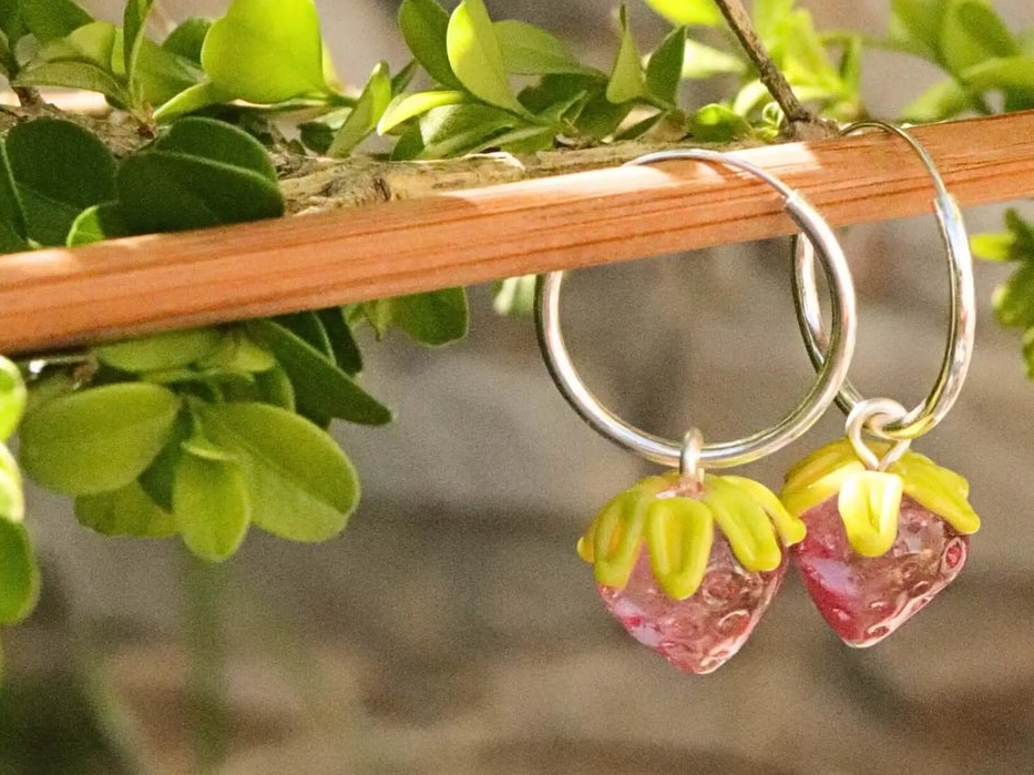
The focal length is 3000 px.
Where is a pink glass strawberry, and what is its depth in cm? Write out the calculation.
Pixel: (690, 563)
Opposite edges: (599, 581), (804, 533)
Span in the image = √((804 − 599)² + (581 − 533)²) = 211 px
Actual span ≈ 1.3 cm
Depth = focal length × actual span ÷ span in the image = 3000 × 1.3 ÷ 211 = 18.5 cm
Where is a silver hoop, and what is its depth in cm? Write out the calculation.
Pixel: (822, 353)
Opposite edges: (596, 429), (843, 258)
Span in the image = √((843 − 596)² + (429 − 258)²) = 300 px
Actual span ≈ 1.9 cm
Depth = focal length × actual span ÷ span in the image = 3000 × 1.9 ÷ 300 = 19.0 cm
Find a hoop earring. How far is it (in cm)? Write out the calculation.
Pixel: (686, 512)
Opposite edges: (665, 658), (767, 171)
Span in the image = √((767 − 665)² + (658 − 171)²) = 498 px
Actual span ≈ 3.1 cm
Depth = focal length × actual span ÷ span in the image = 3000 × 3.1 ÷ 498 = 18.7 cm
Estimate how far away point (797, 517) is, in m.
0.19
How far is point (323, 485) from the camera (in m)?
0.18
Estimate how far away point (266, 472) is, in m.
0.18
